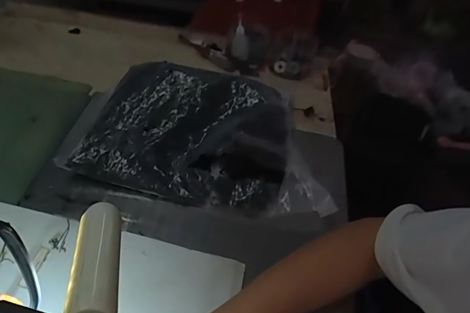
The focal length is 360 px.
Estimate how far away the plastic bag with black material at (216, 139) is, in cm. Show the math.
Edges: (67, 157), (337, 207)
True size: about 40.3 cm
Apparent size = sqrt((337 - 67)^2 + (207 - 157)^2) = 275 px
Depth = focal length * true size / apparent size = 360 * 40.3 / 275 = 52.8 cm
